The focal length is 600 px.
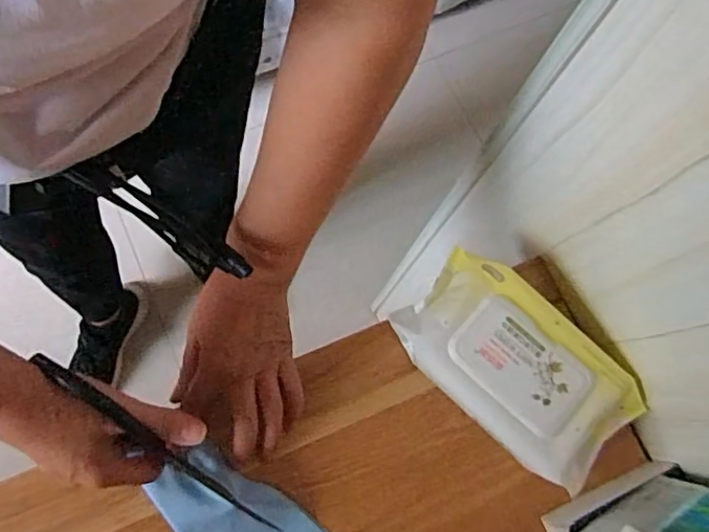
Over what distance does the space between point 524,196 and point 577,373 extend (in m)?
0.137

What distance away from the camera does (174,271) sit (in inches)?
50.57

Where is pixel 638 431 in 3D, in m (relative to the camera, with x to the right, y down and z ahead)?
(0.215, 0.127, 0.482)

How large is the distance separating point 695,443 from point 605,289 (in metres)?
0.116

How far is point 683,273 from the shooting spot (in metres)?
0.386

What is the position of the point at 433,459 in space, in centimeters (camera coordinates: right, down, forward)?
(5.8, 14.7, 46.8)

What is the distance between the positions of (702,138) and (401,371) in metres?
0.258

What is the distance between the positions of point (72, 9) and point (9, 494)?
1.208 feet

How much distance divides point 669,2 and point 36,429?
0.403 meters

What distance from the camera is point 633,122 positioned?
35.6cm

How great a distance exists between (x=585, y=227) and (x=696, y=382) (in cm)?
12.0

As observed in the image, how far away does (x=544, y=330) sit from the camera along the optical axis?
0.450 meters

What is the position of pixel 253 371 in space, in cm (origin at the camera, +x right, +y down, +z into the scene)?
(-7.4, 7.6, 43.6)

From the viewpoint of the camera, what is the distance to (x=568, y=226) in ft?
1.489

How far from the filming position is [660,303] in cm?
40.2

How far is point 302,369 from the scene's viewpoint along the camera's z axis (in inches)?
17.91

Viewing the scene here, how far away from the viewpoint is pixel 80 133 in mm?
370

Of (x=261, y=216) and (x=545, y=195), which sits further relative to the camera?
(x=545, y=195)

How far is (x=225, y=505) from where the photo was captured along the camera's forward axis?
0.425 metres
